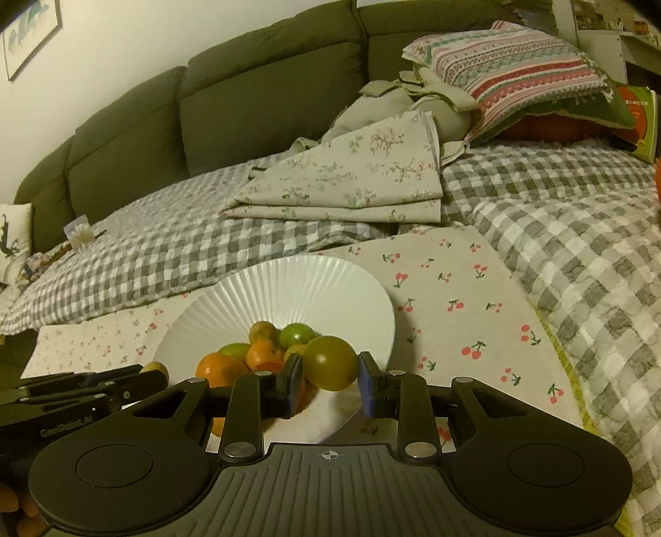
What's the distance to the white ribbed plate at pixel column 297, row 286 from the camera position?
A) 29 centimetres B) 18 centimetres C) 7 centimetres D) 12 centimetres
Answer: A) 29 centimetres
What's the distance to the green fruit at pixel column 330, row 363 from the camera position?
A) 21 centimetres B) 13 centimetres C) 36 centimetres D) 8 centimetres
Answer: B) 13 centimetres
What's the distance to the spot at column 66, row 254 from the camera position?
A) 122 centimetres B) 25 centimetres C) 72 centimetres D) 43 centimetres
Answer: C) 72 centimetres
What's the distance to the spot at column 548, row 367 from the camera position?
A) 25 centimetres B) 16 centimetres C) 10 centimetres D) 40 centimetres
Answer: B) 16 centimetres
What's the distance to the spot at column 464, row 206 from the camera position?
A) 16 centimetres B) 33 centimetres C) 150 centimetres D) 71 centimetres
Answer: B) 33 centimetres
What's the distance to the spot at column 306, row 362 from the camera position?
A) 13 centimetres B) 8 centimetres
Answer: A) 13 centimetres
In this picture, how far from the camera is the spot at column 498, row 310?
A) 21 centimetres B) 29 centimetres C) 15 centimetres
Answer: A) 21 centimetres
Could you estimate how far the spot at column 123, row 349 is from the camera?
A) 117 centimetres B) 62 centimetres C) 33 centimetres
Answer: C) 33 centimetres
